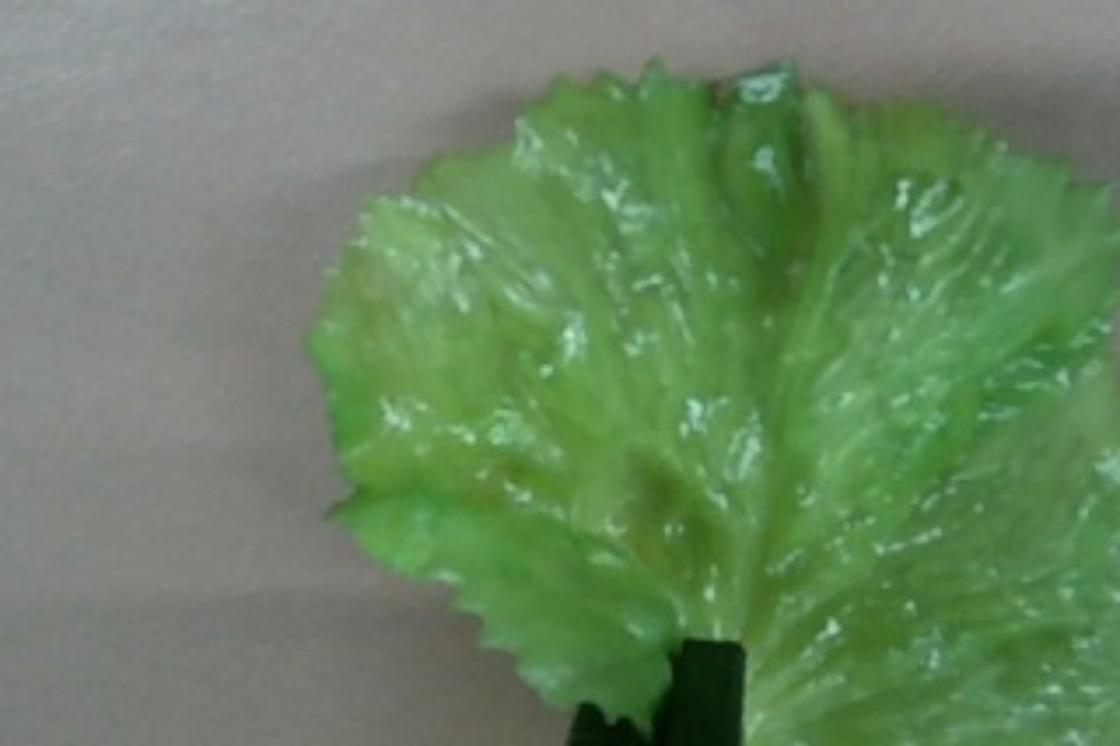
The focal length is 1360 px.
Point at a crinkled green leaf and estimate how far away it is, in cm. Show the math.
Location: (705, 362)
Edges: (643, 716), (911, 107)
Apparent span = sqrt((911 - 643)^2 + (716 - 107)^2) = 665 px
Physical span: about 7.8 cm
Distance = focal length * physical span / apparent span = 1360 * 7.8 / 665 = 16.0 cm
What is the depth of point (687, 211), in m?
0.16
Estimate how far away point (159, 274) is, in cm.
17.9
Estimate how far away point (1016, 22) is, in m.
0.18
